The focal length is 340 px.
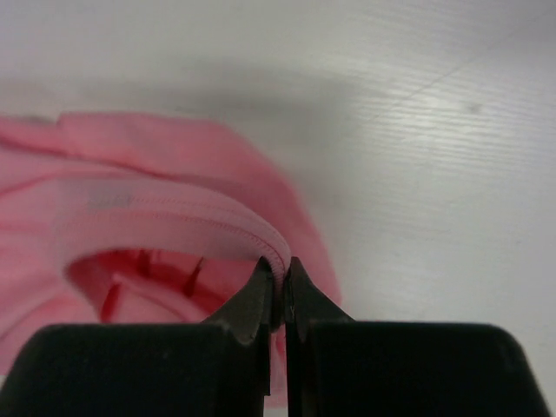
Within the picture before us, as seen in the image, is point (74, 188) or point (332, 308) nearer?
point (332, 308)

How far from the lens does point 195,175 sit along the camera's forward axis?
0.18 metres

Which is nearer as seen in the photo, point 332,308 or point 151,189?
point 332,308

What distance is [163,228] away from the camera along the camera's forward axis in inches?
7.02

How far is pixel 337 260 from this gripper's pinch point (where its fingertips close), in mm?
57

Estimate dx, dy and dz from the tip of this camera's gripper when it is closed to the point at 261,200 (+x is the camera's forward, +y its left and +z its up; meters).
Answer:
(0.030, 0.009, 0.029)

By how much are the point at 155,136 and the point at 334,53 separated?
0.332 feet

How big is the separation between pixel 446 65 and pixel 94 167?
0.18 m

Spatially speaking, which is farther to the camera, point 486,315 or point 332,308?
point 486,315

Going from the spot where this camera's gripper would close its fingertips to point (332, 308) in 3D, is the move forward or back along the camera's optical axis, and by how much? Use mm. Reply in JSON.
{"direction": "back", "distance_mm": 61}

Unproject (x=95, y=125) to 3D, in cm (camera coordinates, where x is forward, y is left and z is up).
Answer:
(17.9, 9.8, 4.5)

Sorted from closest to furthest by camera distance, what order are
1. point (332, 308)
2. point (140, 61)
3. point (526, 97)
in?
point (332, 308) < point (526, 97) < point (140, 61)

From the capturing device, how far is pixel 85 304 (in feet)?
0.65

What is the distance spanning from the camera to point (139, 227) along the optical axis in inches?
7.15

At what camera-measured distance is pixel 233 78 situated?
177mm

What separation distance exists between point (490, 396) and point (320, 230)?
0.16 m

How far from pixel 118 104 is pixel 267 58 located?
0.09 meters

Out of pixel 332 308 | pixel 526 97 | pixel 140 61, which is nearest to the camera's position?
pixel 332 308

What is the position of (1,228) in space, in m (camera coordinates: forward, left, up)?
(0.190, 0.158, -0.010)

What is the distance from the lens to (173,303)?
18.1cm

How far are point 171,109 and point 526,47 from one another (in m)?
0.18

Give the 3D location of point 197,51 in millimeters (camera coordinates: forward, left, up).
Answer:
(175, 44, 82)

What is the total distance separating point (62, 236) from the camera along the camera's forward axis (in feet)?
0.62

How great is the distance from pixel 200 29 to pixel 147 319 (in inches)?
6.14

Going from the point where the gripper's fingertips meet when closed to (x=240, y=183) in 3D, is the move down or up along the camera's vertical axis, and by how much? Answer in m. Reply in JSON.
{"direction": "up", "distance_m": 0.037}

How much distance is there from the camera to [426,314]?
196 millimetres

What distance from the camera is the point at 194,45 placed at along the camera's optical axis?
175mm
